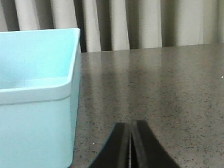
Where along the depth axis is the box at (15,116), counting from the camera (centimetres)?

The depth is 28.2 centimetres.

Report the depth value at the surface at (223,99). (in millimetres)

Maybe 447 millimetres.

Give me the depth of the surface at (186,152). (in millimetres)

Close to 330 millimetres.

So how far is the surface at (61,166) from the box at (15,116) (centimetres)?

About 7.4 centimetres, straight-line.

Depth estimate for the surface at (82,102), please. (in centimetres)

Approximately 47.9 centimetres.

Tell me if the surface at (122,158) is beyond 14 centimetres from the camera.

No.

